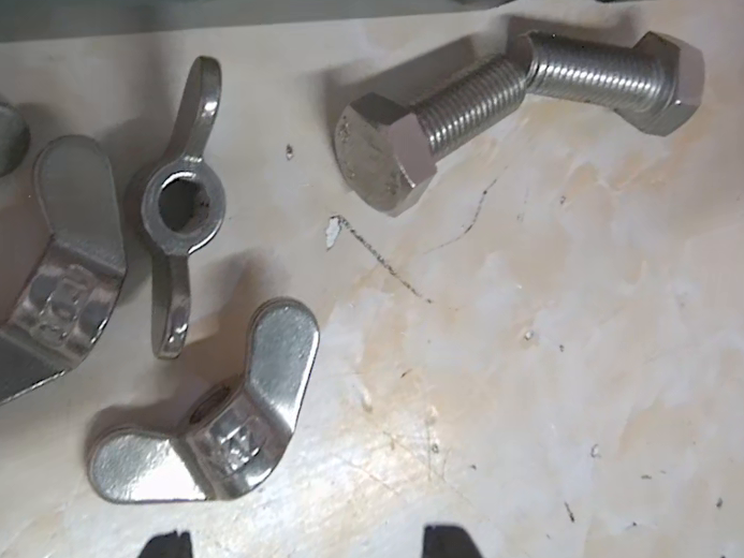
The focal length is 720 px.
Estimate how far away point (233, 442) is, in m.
0.15
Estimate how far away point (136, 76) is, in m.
0.16
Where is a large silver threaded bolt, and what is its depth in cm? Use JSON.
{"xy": [393, 140], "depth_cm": 15.5}
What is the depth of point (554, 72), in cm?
18.6
